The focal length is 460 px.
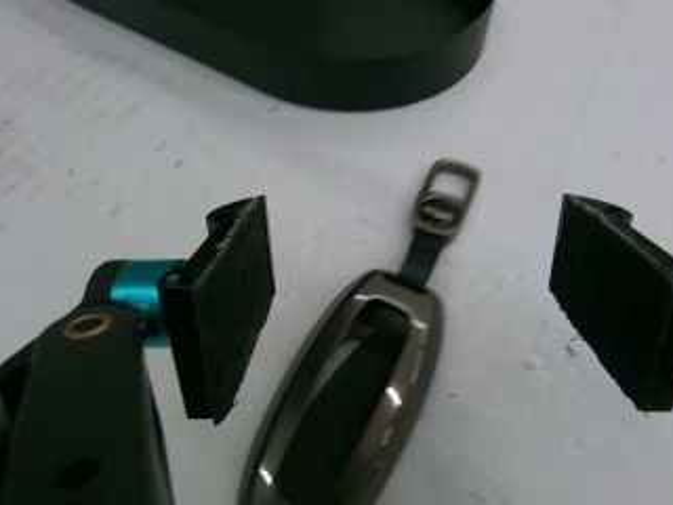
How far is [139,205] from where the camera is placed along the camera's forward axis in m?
0.191

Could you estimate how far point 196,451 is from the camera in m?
0.139

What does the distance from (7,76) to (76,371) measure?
0.787ft

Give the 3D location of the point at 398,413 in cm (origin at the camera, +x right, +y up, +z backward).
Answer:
(1.9, -4.8, -13.5)

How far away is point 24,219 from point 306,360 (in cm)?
13.0

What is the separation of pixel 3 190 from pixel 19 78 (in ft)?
0.246

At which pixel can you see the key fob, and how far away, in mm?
(352, 411), 140 mm

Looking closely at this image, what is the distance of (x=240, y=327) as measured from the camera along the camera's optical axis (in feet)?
0.307

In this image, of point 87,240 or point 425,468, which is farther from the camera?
point 87,240

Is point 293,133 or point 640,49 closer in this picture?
point 293,133

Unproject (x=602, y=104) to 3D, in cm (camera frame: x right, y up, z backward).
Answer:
(13.3, 7.4, -21.8)

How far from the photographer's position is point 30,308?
16.8 cm

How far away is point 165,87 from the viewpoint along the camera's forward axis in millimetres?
232

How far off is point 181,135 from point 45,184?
5.8 centimetres

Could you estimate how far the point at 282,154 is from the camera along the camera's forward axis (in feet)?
0.668

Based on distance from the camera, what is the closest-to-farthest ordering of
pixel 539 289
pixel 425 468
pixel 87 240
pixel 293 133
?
pixel 425 468
pixel 539 289
pixel 87 240
pixel 293 133

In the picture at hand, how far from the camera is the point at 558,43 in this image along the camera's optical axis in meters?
0.247

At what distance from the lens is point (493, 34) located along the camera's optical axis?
0.251 m

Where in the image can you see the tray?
[352, 53]
